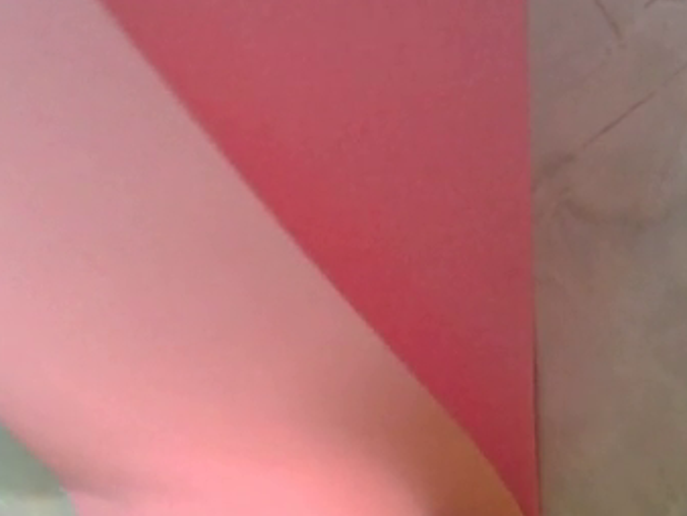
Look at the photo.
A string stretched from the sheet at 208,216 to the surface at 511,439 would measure 46 mm.
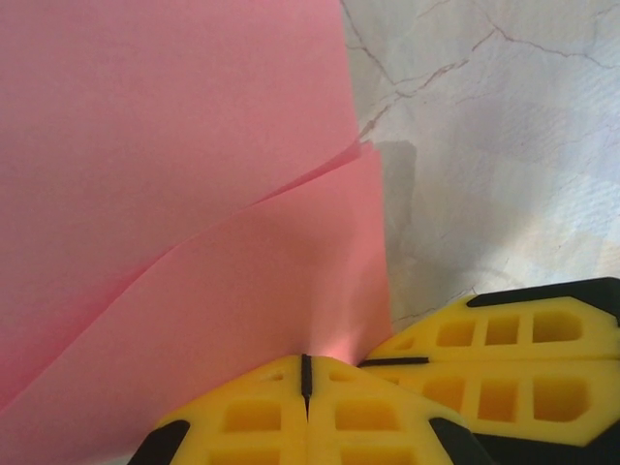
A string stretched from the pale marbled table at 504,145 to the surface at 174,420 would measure 115 mm.
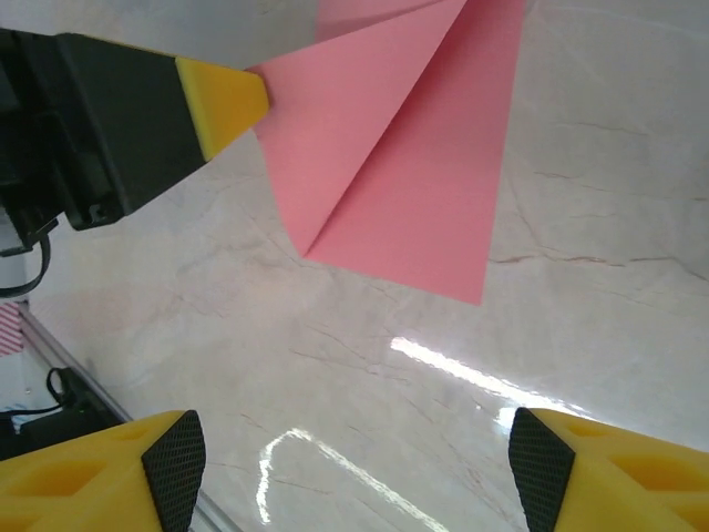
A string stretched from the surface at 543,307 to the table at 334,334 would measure 104 mm.
